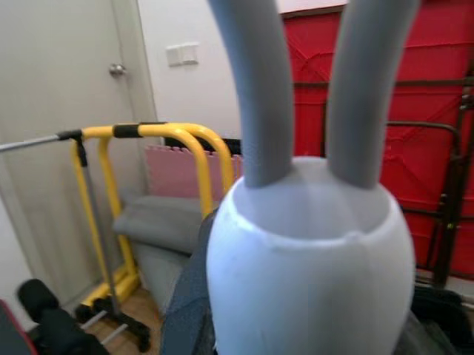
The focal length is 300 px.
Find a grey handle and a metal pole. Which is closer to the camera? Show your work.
Grey handle: pixel (375, 26), depth: about 4.9 cm
Metal pole: pixel (13, 146), depth: about 76.1 cm
Depths: 4.9 < 76.1
Closer: grey handle
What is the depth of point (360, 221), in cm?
5.8
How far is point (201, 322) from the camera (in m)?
0.066
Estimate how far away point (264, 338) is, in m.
0.057
